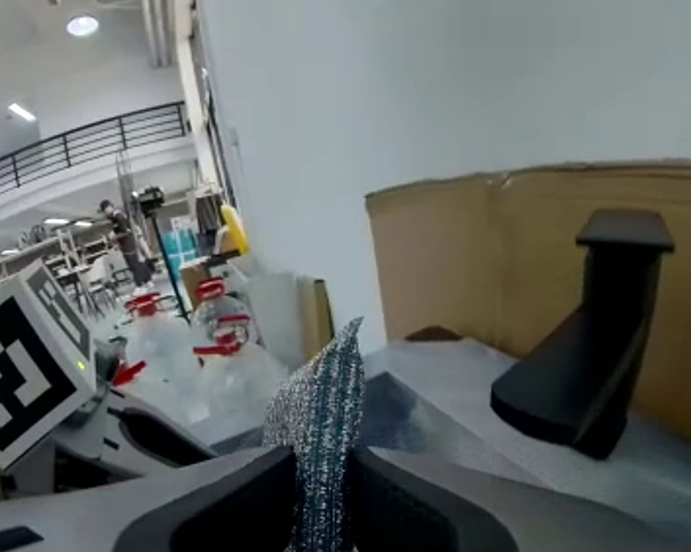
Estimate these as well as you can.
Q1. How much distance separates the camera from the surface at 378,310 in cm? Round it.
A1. 65 cm

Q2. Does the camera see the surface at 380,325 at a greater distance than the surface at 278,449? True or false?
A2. true

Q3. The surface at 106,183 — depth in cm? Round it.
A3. 451 cm

